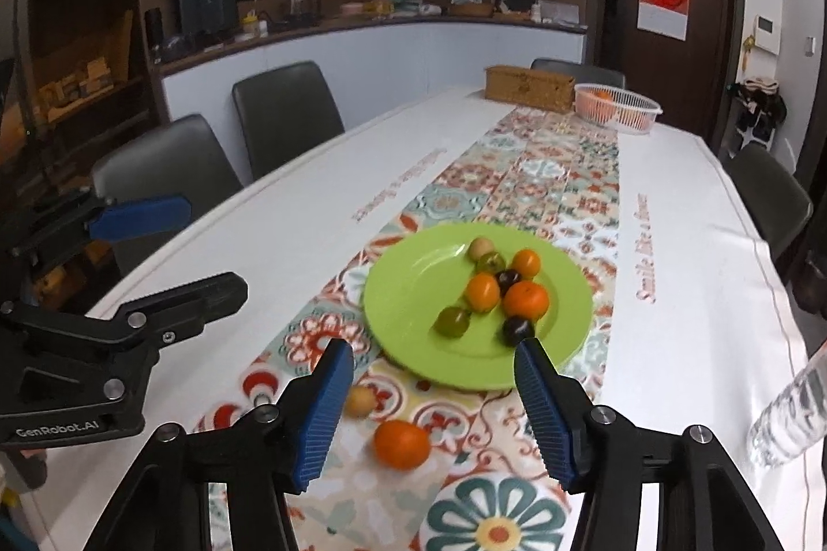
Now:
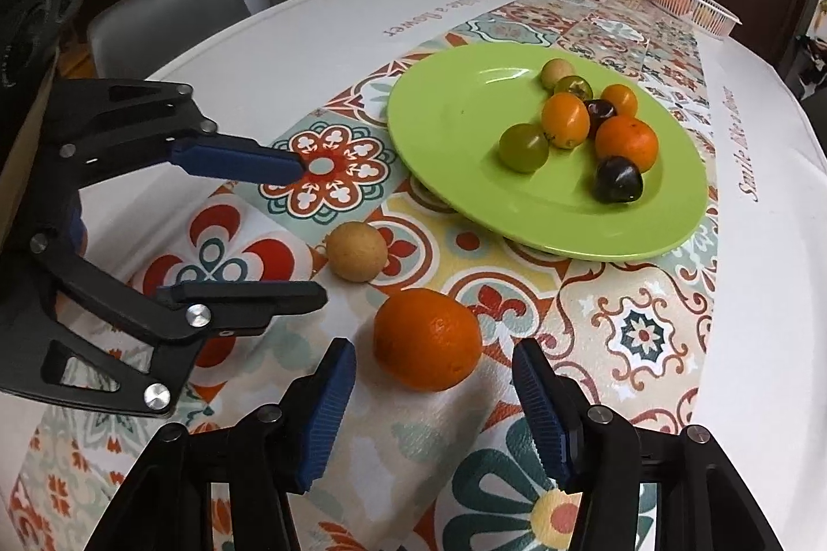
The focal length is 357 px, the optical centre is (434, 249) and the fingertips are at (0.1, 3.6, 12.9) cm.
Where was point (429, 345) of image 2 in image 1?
[404, 443]
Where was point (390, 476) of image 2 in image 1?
[392, 519]
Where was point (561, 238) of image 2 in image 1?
[480, 378]
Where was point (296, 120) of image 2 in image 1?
[301, 306]
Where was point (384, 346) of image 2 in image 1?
[380, 448]
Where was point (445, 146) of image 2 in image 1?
[404, 323]
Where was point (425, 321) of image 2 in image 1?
[401, 431]
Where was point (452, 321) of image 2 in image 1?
[417, 432]
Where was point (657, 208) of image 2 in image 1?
[550, 340]
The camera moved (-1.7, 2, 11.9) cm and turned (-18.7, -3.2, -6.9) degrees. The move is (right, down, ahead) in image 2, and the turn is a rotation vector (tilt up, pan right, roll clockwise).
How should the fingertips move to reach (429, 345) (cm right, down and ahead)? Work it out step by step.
Match in image 1: (404, 443)
Lens distortion: too large to triangulate
Depth ≈ 10.9 cm
Right of the camera = (x − centre x) × depth ÷ focal length = (429 − 434) × 10.9 ÷ 357 = -0.2 cm
Down from the camera = (y − centre y) × depth ÷ focal length = (345 − 249) × 10.9 ÷ 357 = 2.9 cm
From the fingertips = (right, down, depth) − fingertips = (-0.2, 2.9, 10.9) − (0.1, 3.6, 12.9) = (-0.3, -0.7, -2.0) cm
If I closed now, would that point be between the fingertips? maybe
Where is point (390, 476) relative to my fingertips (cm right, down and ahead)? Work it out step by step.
Match in image 1: (392, 519)
Lens distortion: too large to triangulate
Depth ≈ 11.3 cm
Right of the camera ≈ -1.6 cm
Down from the camera ≈ 8.5 cm
From the fingertips = (right, down, depth) − fingertips = (-1.6, 8.5, 11.3) − (0.1, 3.6, 12.9) = (-1.7, 4.9, -1.6) cm
If I closed now, would that point be between the fingertips? no
